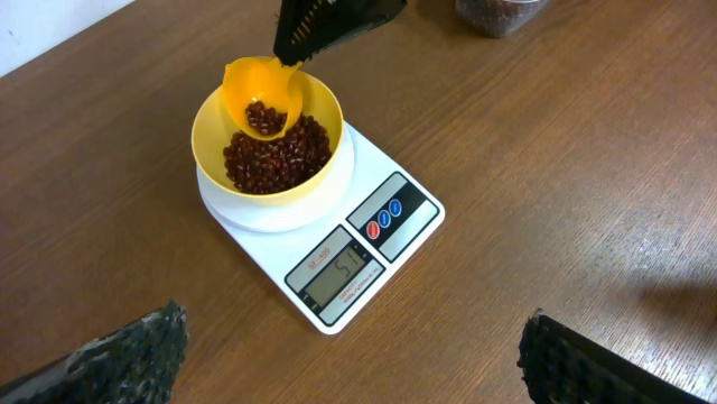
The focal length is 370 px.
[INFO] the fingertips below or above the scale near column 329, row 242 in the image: below
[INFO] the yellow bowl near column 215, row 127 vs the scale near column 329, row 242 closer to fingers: the scale
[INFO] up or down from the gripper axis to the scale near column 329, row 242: down
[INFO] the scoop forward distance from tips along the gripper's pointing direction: 23.5 cm
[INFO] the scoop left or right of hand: left
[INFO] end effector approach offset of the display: 18.4 cm
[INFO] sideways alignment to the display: left: 0.9 cm
